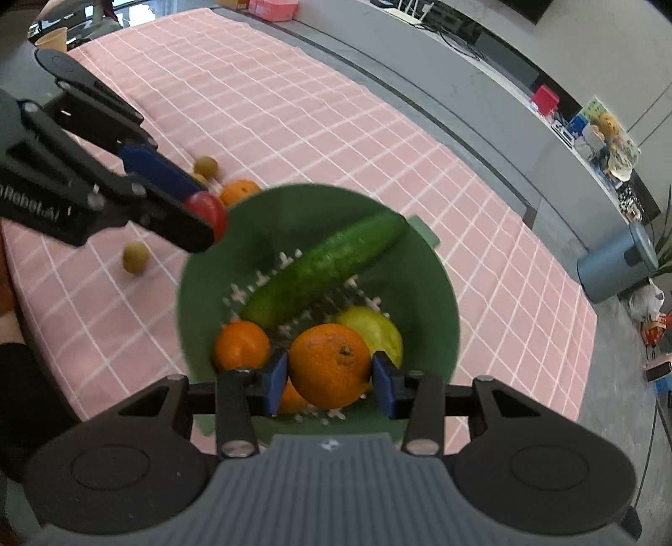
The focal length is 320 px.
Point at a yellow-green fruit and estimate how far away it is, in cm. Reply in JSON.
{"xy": [378, 328], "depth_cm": 21.6}
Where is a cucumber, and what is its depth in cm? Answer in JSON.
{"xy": [319, 269], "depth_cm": 22.0}
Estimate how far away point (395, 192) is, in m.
0.366
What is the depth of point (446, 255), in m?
0.346
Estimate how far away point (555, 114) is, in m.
1.137
